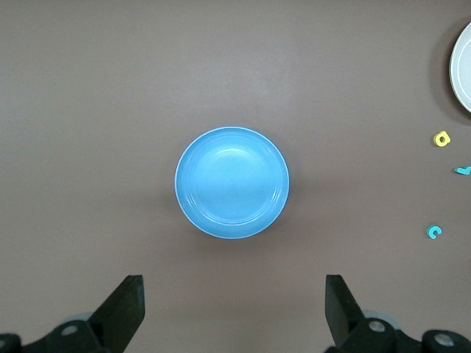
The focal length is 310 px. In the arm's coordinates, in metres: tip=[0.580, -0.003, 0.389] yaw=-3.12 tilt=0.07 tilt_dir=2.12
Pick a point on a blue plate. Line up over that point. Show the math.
Blue plate: at (232, 181)
Where the gripper would land: (242, 168)
Gap right in the picture ≈ -0.018 m
Gap up in the picture ≈ -0.023 m
Picture right, in the arm's axes = (cos(yaw), sin(yaw)) = (cos(-3.12), sin(-3.12)) = (-1.000, -0.022)
Picture up, in the arm's axes = (-sin(yaw), cos(yaw)) = (0.022, -1.000)
Move = gap right × picture right + gap up × picture up = -0.018 × (-1.000, -0.022) + (-0.023) × (0.022, -1.000) = (0.017, 0.023) m
Goal = tip + move = (0.580, -0.003) + (0.017, 0.023) = (0.597, 0.020) m
Distance to move = √(0.017² + 0.023²) = 0.029 m
Lined up before the move (within 0.02 m)? 0.029 ≥ 0.02, so no
